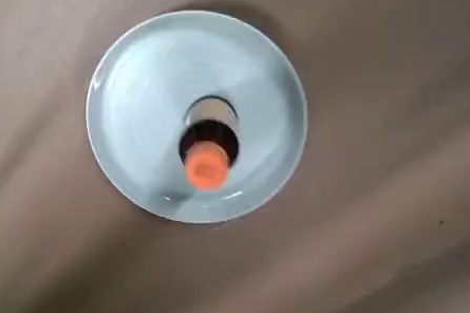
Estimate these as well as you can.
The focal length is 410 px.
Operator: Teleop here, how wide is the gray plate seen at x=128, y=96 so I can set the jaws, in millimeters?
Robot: 184
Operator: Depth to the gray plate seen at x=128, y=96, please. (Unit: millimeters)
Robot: 341
